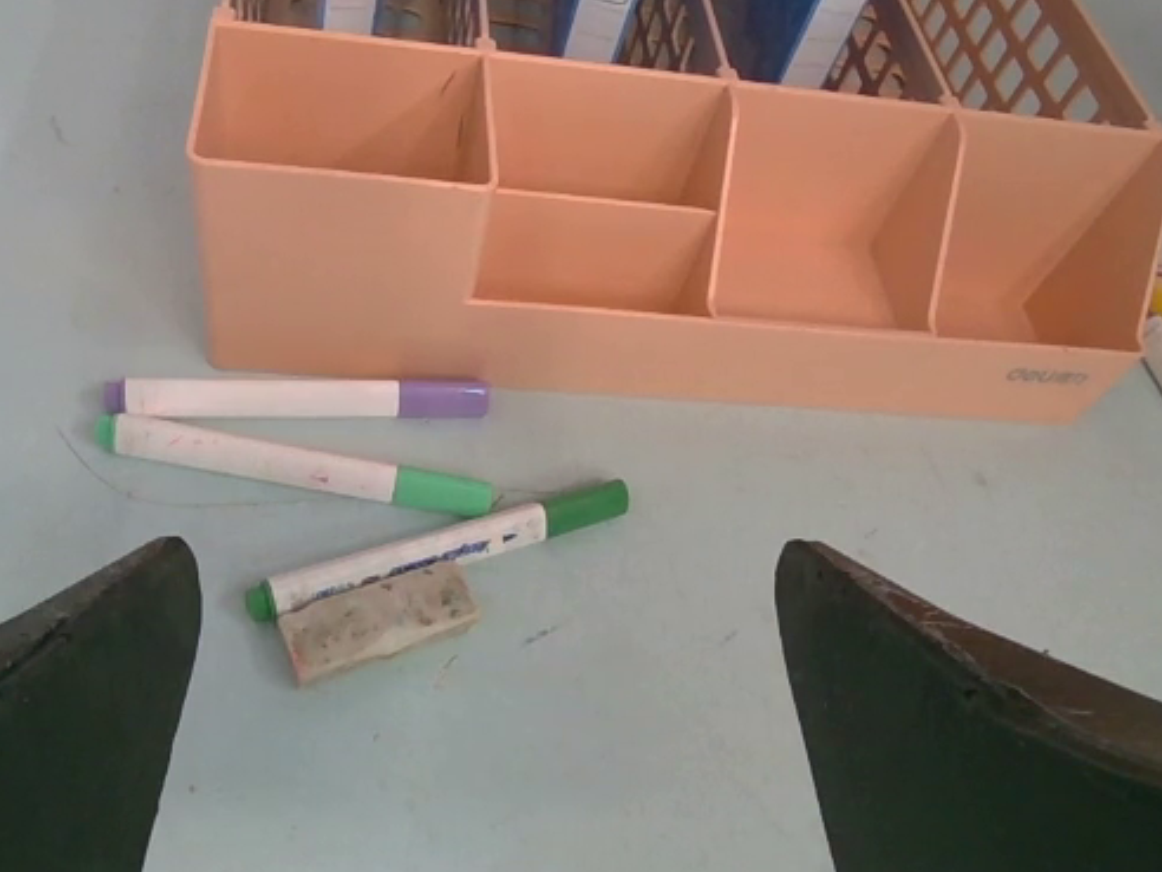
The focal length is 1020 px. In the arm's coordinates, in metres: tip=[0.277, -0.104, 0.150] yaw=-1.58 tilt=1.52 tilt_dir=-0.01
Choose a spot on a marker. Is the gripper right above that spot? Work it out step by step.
Marker: at (525, 525)
Where the gripper would land: (393, 841)
Error right in the picture ≈ 0.034 m
Error up in the picture ≈ 0.093 m
Picture right, in the arm's axes = (cos(yaw), sin(yaw)) = (cos(-1.58), sin(-1.58)) = (-0.009, -1.000)
Picture up, in the arm's axes = (-sin(yaw), cos(yaw)) = (1.000, -0.009)
Move = error right × picture right + error up × picture up = 0.034 × (-0.009, -1.000) + 0.093 × (1.000, -0.009) = (0.093, -0.035) m
New position = tip + move = (0.277, -0.104) + (0.093, -0.035) = (0.370, -0.139) m
Length of the move = √(0.093² + (-0.035)²) = 0.099 m
Lined up (within 0.02 m)? 0.099 ≥ 0.02, so no
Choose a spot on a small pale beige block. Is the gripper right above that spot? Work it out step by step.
Small pale beige block: at (357, 627)
Where the gripper would land: (393, 841)
Error right in the picture ≈ -0.013 m
Error up in the picture ≈ 0.054 m
Picture right, in the arm's axes = (cos(yaw), sin(yaw)) = (cos(-1.58), sin(-1.58)) = (-0.009, -1.000)
Picture up, in the arm's axes = (-sin(yaw), cos(yaw)) = (1.000, -0.009)
Move = error right × picture right + error up × picture up = -0.013 × (-0.009, -1.000) + 0.054 × (1.000, -0.009) = (0.054, 0.013) m
New position = tip + move = (0.277, -0.104) + (0.054, 0.013) = (0.331, -0.091) m
Length of the move = √(0.054² + 0.013²) = 0.056 m
Lined up (within 0.02 m)? 0.056 ≥ 0.02, so no
